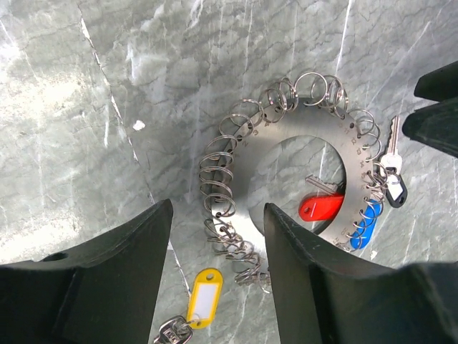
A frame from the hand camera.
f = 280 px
(1) Knock the yellow tag located at (203,296) into the red key located at (321,206): which way does the red key located at (321,206) go on camera, right or left?
Solution: Right
(2) If the photo were cut vertically halfway between the yellow tag located at (203,296) and the red key located at (321,206), would the yellow tag located at (203,296) be on the left or right piece?
Solution: Left
(3) Sorting by position in the frame with the lowest in the image listed first, which of the red key located at (321,206) or the yellow tag located at (203,296) comes first?
Solution: The yellow tag
(4) In a top-bottom mirrored copy of this photo, which side shows the blue key located at (365,223), right or left?
Solution: Right
